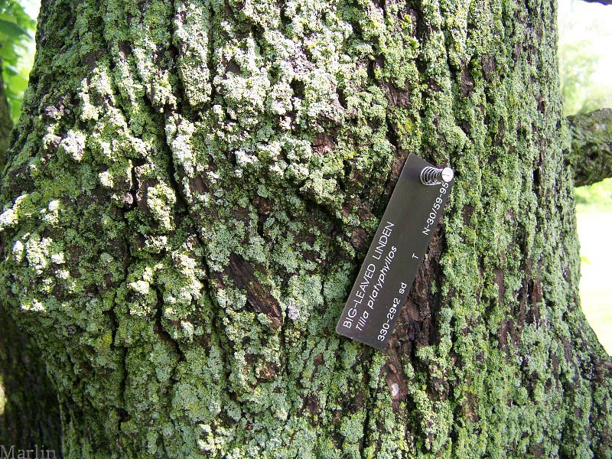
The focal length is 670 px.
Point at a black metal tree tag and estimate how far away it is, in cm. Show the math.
Location: (395, 252)
Edges: (359, 340), (432, 167)
Size in the image = sqrt((432 - 359)**2 + (340 - 167)**2) = 188 px
Actual size ~ 10.0 cm
Distance from the camera = focal length * actual size / size in the image = 670 * 10.0 / 188 = 35.6 cm
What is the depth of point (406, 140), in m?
0.351
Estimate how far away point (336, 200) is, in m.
0.344
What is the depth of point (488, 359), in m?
0.380
